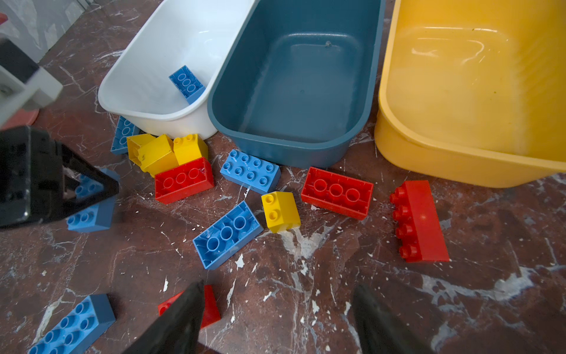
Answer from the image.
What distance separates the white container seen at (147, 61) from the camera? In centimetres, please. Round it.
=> It's roughly 30 centimetres from the lens.
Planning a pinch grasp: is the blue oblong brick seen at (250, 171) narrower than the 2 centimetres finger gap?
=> No
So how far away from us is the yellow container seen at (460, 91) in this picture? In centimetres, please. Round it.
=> Close to 24 centimetres.
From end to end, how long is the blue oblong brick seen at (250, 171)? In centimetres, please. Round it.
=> It's 7 centimetres long.
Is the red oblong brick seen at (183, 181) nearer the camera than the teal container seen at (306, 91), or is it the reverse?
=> Going with the red oblong brick.
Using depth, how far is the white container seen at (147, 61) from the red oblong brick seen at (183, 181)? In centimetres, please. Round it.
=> 20 centimetres
